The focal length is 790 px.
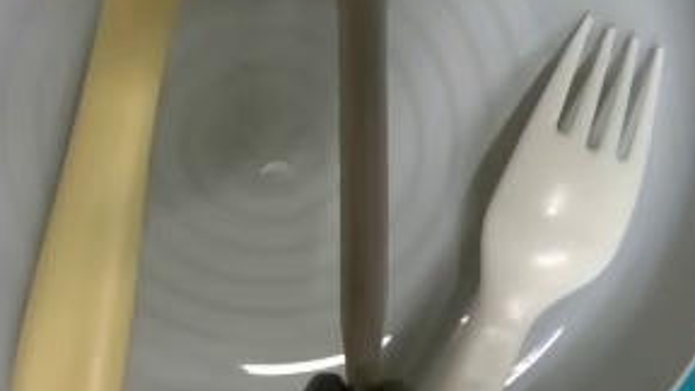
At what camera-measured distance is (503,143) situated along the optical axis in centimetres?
15.6

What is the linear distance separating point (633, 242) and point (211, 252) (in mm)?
87

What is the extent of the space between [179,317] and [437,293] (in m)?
0.05

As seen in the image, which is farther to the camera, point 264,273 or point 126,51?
point 264,273

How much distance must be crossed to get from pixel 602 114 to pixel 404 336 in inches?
2.45

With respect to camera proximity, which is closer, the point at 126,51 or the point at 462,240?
the point at 126,51

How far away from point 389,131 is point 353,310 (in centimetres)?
4.0

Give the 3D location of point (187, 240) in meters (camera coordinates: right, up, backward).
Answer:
(-0.033, -0.009, -0.161)

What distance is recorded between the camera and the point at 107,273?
6.19 inches

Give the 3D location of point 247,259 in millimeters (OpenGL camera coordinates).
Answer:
(-21, -13, -164)

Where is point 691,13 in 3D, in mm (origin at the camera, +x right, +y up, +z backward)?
(65, 34, -144)

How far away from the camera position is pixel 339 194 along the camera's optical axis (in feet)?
0.52

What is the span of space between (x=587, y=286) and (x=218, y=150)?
8.1 cm

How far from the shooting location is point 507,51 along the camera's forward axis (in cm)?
15.1

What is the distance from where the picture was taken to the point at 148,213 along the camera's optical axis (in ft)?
0.52

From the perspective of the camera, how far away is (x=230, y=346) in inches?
6.71

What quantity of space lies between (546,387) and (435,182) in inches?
1.98

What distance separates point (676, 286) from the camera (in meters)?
0.16

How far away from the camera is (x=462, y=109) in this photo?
0.507ft

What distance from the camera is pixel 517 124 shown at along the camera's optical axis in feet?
0.51
